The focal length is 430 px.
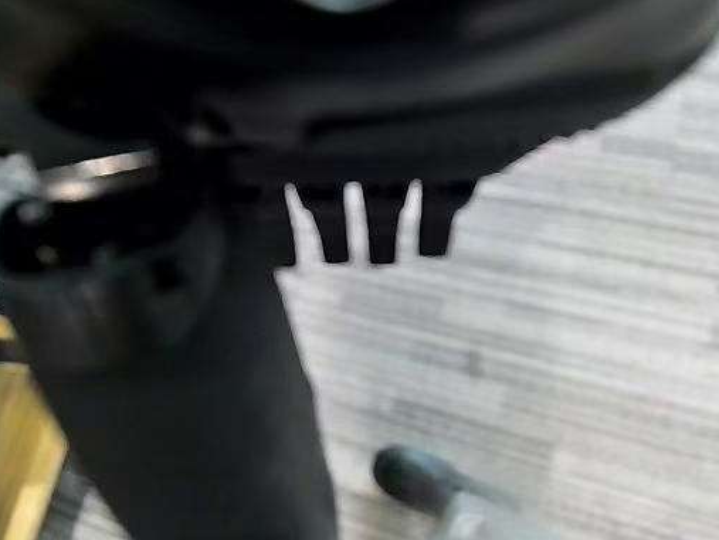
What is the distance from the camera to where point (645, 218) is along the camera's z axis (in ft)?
1.809

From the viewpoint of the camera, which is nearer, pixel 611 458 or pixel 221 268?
pixel 221 268

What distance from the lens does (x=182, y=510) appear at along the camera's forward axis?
7.2 centimetres

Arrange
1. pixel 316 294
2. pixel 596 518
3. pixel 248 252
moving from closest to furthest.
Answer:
pixel 248 252
pixel 596 518
pixel 316 294

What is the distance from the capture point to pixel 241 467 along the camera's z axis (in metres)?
0.071

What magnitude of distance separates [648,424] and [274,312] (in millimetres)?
587

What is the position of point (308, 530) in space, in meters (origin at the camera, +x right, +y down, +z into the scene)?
(-0.010, 0.051, 0.085)

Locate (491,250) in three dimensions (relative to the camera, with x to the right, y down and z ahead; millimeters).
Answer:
(186, -29, 594)

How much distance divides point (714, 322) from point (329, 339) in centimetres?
48.9

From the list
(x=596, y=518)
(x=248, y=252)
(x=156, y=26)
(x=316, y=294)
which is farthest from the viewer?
(x=316, y=294)

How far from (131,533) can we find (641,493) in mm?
591

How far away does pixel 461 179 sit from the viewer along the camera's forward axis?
0.066 metres

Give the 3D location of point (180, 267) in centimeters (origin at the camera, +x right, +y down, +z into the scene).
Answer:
(-2.4, 0.0, 5.8)

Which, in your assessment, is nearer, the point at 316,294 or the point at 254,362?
the point at 254,362

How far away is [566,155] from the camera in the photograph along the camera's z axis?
597 mm

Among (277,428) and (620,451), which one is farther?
(620,451)

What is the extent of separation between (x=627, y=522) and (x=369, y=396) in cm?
33.4

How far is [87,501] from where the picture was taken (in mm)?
648

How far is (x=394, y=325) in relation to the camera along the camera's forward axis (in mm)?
602

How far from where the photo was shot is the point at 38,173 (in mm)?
58

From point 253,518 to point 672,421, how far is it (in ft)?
1.929

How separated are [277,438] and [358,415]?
1.770ft

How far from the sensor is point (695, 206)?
537 millimetres
